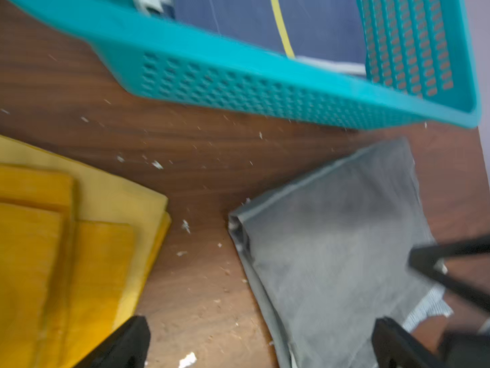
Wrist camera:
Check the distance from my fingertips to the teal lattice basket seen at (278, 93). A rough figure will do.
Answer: 12 centimeters from the fingertips.
